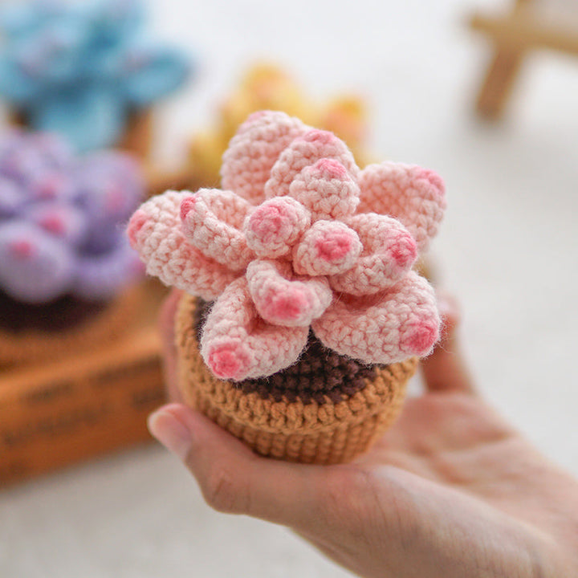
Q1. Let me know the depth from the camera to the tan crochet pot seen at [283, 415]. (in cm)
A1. 30.1 centimetres

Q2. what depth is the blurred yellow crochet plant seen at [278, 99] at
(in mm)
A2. 502 millimetres

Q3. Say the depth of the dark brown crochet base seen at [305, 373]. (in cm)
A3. 30.2 centimetres

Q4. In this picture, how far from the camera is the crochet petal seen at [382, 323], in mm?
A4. 277 millimetres

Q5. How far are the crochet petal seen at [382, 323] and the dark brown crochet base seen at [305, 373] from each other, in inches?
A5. 1.4 inches

